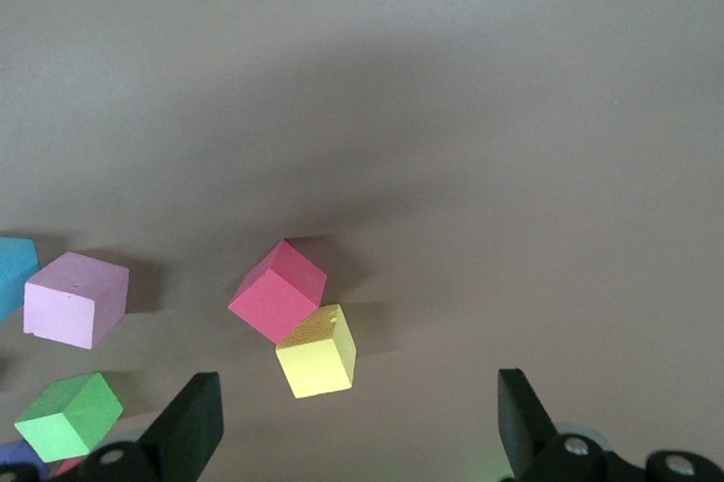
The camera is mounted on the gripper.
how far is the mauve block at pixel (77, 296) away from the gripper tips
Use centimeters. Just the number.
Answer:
38.1
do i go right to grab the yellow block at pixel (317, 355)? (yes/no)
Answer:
no
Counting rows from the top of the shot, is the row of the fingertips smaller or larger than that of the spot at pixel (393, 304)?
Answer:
larger
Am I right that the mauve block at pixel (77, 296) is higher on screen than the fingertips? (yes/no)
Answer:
yes
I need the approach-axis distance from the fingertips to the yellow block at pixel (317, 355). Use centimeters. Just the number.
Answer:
27.1
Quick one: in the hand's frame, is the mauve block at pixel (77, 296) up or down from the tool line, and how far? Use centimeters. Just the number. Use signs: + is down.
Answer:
5.4
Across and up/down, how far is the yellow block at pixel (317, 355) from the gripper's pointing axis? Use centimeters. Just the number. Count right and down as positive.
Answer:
-5.7, 11.5
